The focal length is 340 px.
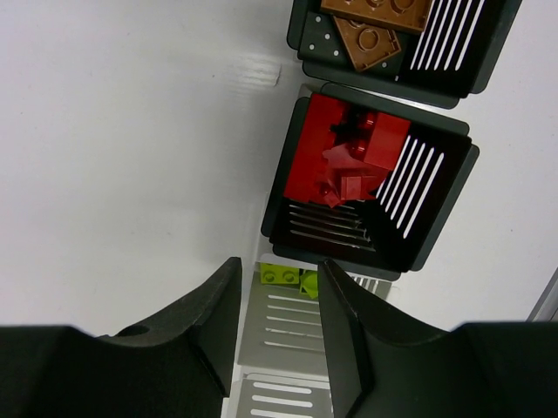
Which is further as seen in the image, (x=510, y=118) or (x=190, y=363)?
(x=510, y=118)

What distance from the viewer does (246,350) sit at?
21.5 cm

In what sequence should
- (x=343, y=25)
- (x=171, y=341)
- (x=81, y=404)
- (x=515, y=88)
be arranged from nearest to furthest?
1. (x=81, y=404)
2. (x=171, y=341)
3. (x=343, y=25)
4. (x=515, y=88)

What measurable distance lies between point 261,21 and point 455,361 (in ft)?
0.781

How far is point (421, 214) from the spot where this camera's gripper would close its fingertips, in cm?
8.4

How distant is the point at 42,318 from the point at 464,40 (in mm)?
397

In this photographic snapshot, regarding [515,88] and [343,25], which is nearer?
[343,25]

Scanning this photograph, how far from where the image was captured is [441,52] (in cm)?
17.6

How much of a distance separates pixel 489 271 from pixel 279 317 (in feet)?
0.632

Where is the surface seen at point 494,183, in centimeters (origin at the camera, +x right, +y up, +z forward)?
(16.5, 2.4, 26.8)

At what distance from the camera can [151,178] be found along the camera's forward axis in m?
0.267

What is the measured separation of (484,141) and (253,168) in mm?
175

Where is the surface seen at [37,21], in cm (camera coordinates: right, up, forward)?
(-16.4, 12.7, 22.5)

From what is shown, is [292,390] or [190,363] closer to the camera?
[190,363]

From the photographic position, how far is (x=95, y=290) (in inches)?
12.16

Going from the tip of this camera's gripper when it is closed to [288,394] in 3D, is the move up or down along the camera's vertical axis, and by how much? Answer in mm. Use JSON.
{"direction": "down", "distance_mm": 132}

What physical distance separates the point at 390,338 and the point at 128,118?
0.248 meters

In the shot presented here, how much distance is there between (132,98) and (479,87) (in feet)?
0.716

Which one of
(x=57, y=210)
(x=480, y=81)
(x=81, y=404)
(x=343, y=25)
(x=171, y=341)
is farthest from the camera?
(x=57, y=210)

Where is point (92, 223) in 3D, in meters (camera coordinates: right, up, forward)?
(-0.160, -0.008, 0.282)

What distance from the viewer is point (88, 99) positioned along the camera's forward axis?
0.244 metres

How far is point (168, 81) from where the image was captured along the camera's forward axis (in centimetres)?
23.9

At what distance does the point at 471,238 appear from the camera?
0.287m

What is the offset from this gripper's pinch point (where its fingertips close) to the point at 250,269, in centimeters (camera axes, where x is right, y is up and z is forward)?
(-2.7, -2.8, 15.1)

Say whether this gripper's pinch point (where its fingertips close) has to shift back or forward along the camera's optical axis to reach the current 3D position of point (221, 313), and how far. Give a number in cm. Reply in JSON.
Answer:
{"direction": "back", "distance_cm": 5.2}

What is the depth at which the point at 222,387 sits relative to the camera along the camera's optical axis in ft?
0.318

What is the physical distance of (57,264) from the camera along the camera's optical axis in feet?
0.979
